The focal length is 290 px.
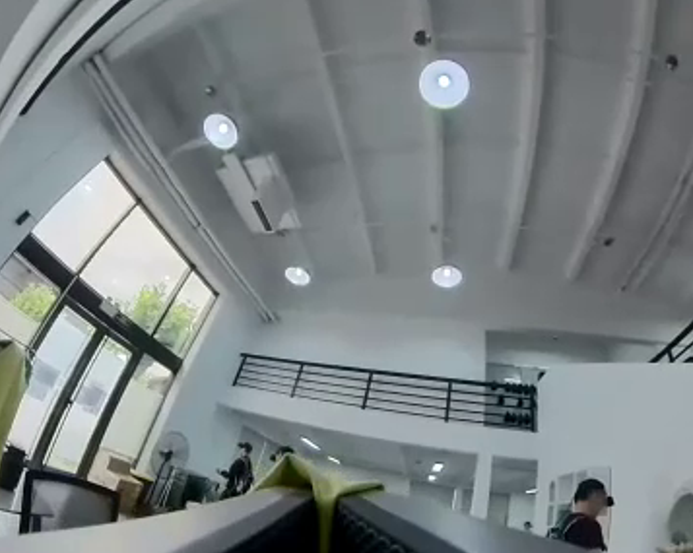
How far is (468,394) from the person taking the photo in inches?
180.85

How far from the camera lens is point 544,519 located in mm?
2564

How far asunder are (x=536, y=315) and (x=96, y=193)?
25.936 ft

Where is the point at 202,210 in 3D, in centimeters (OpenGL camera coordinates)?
(-255.6, 126.5, -507.5)

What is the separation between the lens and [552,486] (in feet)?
7.738

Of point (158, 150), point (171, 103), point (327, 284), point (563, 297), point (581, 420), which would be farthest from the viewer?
point (327, 284)

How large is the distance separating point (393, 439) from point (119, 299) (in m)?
4.990

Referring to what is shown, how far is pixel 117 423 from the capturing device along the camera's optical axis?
11.774 feet

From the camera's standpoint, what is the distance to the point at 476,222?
5.457m

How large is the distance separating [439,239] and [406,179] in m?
1.243

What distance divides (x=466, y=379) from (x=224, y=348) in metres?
4.769

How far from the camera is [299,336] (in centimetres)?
622.0

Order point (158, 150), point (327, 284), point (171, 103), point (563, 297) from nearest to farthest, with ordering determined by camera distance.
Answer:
1. point (158, 150)
2. point (171, 103)
3. point (563, 297)
4. point (327, 284)

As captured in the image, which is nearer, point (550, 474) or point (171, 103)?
point (550, 474)

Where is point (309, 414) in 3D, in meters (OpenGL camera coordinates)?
(-0.650, -2.424, -4.801)

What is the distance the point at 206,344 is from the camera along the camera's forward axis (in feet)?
17.163

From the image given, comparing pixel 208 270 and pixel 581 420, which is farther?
pixel 208 270

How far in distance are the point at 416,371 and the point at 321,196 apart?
3688 mm

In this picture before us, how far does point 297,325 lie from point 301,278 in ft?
4.537

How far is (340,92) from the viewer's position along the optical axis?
4304 millimetres

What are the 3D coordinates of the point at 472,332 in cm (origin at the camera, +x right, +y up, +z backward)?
(242.4, -100.8, -536.1)

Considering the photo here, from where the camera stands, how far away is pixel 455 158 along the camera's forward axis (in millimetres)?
4744

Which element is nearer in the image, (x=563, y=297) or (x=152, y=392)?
(x=152, y=392)
